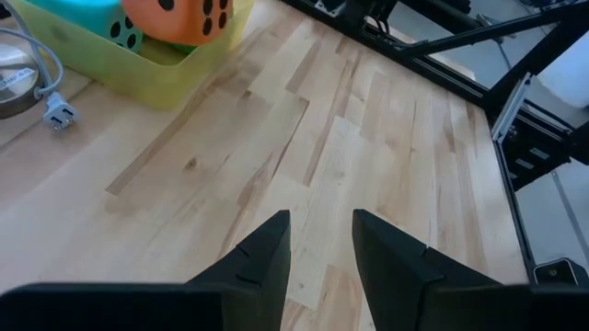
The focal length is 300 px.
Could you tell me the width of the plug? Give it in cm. roughly 2.7 cm
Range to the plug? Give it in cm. roughly 27.5 cm
